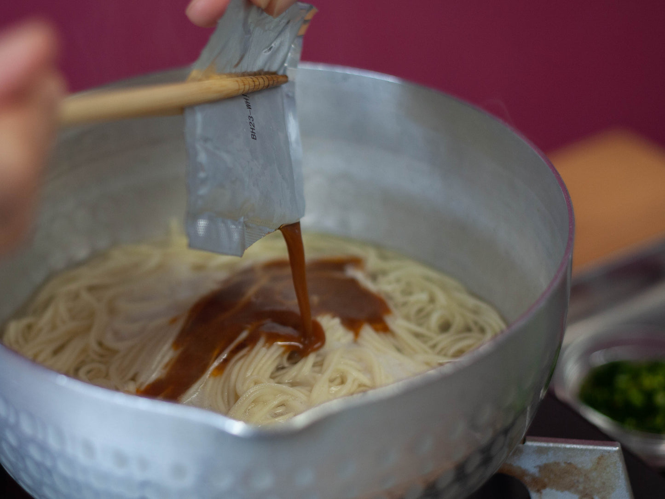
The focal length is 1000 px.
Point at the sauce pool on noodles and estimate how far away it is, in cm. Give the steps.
Position in the image: (268, 314)
Edge pixels: (138, 392), (361, 266)
Apparent span = √((361 - 138)² + (392 - 266)²) = 256 px
Real span ≈ 10.2 cm
Distance = focal length × real span / apparent span = 1000 × 10.2 / 256 = 39.8 cm
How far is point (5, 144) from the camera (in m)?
0.244
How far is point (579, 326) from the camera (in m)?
0.543
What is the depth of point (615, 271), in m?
0.551
